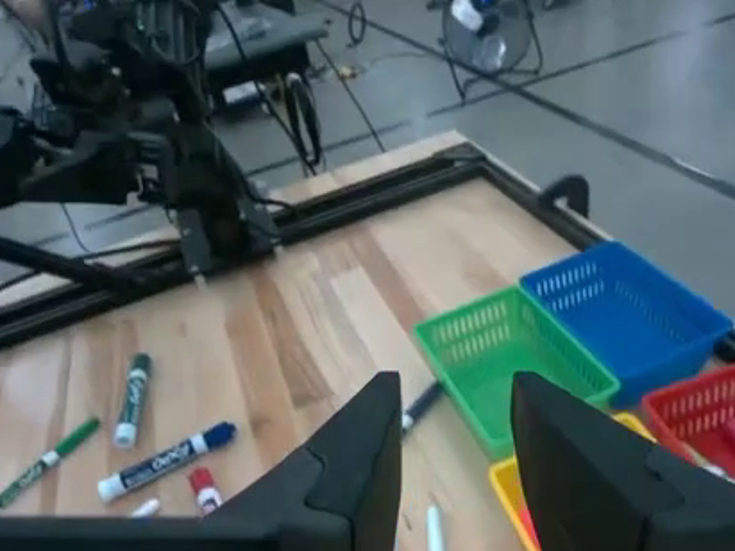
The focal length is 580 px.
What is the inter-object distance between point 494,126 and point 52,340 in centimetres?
265.2

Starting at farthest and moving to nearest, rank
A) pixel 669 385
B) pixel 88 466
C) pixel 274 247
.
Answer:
pixel 274 247, pixel 88 466, pixel 669 385

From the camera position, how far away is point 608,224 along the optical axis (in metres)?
2.129

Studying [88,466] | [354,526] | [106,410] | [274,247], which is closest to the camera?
[354,526]

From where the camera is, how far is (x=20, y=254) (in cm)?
68.1

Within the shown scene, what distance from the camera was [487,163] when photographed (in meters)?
0.834

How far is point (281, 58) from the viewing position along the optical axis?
1.171 m

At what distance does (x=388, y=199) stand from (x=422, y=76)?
3.160 meters

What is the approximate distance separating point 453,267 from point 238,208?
281 mm

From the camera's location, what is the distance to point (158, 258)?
2.572 ft

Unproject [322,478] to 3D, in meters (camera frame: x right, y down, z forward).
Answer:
(-0.005, 0.023, 0.066)

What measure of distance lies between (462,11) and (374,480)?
11.962 ft

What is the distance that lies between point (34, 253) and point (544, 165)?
226.8 centimetres

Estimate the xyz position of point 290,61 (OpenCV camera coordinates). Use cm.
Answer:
(-15.3, -43.0, 118.9)

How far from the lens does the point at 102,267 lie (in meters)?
0.735

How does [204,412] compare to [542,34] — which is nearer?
[204,412]

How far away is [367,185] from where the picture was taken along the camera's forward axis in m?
0.850

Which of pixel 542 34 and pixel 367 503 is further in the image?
pixel 542 34

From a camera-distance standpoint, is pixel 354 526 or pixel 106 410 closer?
pixel 354 526

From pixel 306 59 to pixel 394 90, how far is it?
2520mm

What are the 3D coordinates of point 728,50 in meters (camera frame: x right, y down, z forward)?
(2.050, -1.275, 3.189)

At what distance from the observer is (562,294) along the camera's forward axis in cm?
56.3

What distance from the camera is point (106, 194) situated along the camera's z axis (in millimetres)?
488
